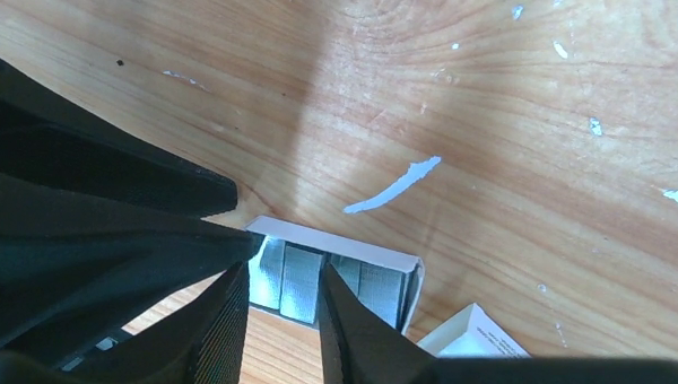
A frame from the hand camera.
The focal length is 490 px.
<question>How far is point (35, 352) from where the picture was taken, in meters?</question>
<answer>0.120</answer>
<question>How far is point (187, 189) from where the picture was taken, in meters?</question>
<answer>0.145</answer>
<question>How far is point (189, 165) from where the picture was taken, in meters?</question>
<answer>0.145</answer>
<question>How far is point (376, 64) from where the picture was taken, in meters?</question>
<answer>0.138</answer>
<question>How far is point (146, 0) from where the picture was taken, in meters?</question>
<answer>0.153</answer>
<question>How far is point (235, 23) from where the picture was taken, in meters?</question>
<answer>0.146</answer>
